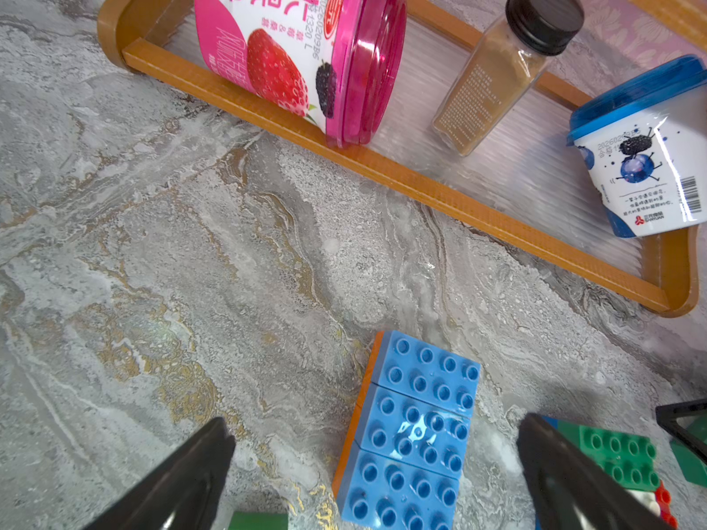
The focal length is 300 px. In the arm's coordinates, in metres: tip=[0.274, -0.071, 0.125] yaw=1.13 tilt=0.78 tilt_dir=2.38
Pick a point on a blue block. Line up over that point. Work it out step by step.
Blue block: pixel (414, 432)
Where the gripper would land: (326, 386)
Error right in the image ≈ 0.046 m
Error up in the image ≈ -0.020 m
Image right, in the arm's axes = (cos(yaw), sin(yaw)) = (cos(1.13), sin(1.13)) = (0.427, 0.904)
Image up, in the arm's axes = (-sin(yaw), cos(yaw)) = (-0.904, 0.427)
Move = error right * image right + error up * image up = 0.046 * (0.427, 0.904) + (-0.020) * (-0.904, 0.427) = (0.038, 0.033) m
Goal = tip + move = (0.274, -0.071) + (0.038, 0.033) = (0.312, -0.038) m
Length of the move = sqrt(0.038^2 + 0.033^2) = 0.050 m
Lined up before moving (within 0.02 m)? 0.050 >= 0.02, so no
